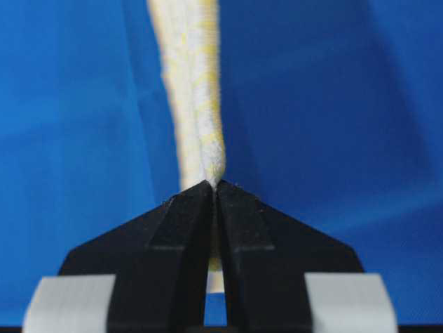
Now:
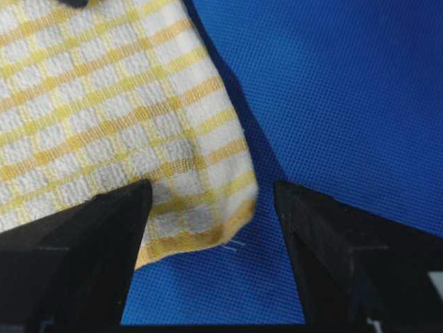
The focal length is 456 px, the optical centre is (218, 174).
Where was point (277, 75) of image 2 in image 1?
out of view
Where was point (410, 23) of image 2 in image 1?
out of view
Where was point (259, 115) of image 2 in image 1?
out of view
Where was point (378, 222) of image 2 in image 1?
on the gripper
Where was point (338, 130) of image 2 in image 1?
out of view
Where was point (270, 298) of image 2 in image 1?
out of view
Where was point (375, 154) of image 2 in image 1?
out of view
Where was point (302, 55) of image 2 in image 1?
out of view
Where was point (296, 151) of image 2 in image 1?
out of view
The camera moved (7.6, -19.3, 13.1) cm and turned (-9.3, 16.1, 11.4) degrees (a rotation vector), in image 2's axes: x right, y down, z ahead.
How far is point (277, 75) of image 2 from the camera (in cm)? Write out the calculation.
Match in image 1: out of view, so can't triangulate
Depth by eye ≈ 18.5 cm
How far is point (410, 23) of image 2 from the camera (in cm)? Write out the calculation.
Match in image 1: out of view, so can't triangulate
Depth by eye ≈ 18.9 cm
